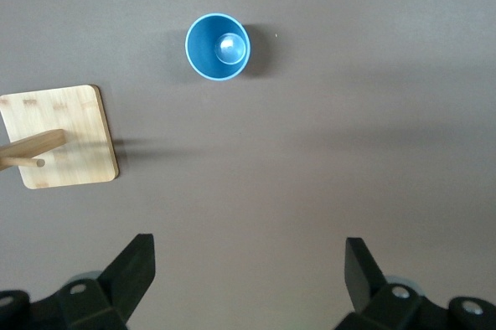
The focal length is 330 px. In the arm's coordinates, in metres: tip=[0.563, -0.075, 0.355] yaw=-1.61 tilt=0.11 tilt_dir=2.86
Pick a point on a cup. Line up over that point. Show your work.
Cup: pixel (219, 48)
Where the gripper would land: (270, 126)
Offset right in the image ≈ -0.075 m
Offset up in the image ≈ 0.122 m
Image right, in the arm's axes = (cos(yaw), sin(yaw)) = (cos(-1.61), sin(-1.61)) = (-0.039, -0.999)
Image up, in the arm's axes = (-sin(yaw), cos(yaw)) = (0.999, -0.039)
Move = offset right * image right + offset up * image up = -0.075 * (-0.039, -0.999) + 0.122 * (0.999, -0.039) = (0.125, 0.070) m
New position = tip + move = (0.563, -0.075) + (0.125, 0.070) = (0.688, -0.005) m
Length of the move = sqrt(0.125^2 + 0.070^2) = 0.143 m
Lined up already (within 0.02 m)? 0.143 >= 0.02, so no
